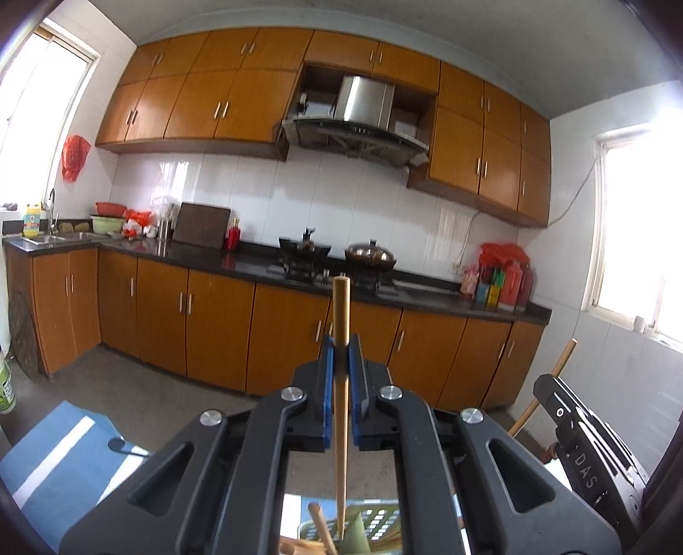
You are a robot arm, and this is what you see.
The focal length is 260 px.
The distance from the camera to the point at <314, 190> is 1.72 meters.
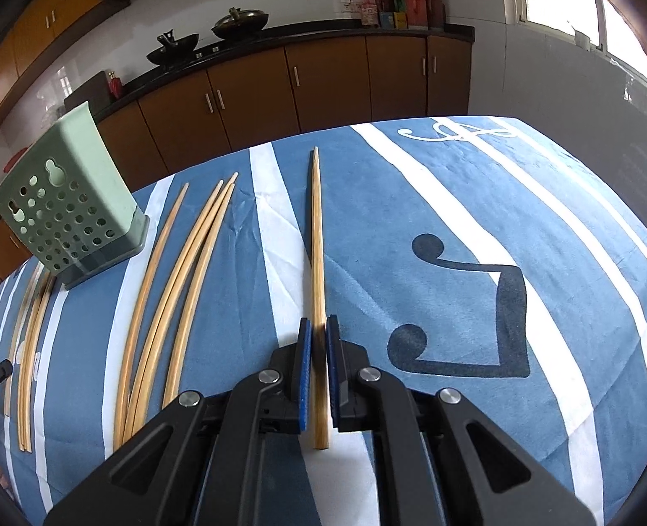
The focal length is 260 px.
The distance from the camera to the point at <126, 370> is 0.12 meters.
